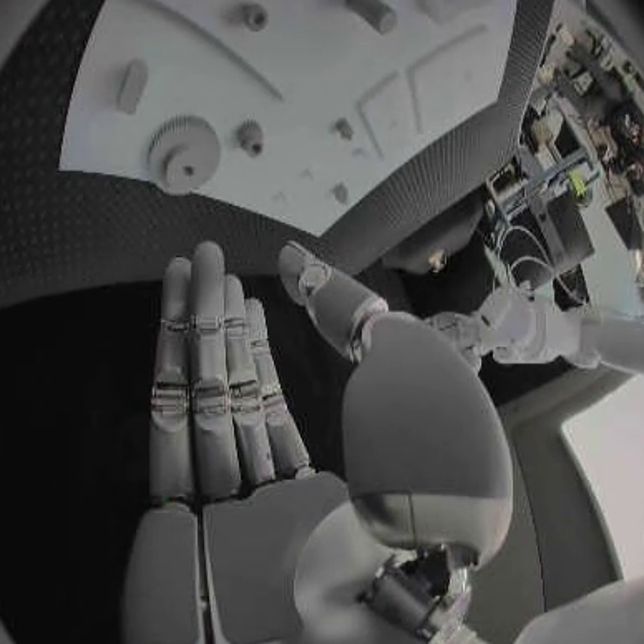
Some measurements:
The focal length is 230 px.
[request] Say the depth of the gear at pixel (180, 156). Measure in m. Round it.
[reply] It's 0.13 m away.
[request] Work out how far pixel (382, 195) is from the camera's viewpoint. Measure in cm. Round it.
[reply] That's 40 cm.
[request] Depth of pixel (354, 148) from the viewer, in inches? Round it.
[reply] That's 10 in.
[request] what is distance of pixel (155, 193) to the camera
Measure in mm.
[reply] 164 mm.
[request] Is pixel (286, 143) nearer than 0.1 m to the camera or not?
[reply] Nope
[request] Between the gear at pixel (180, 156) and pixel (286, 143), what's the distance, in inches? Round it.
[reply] Approximately 4 in.
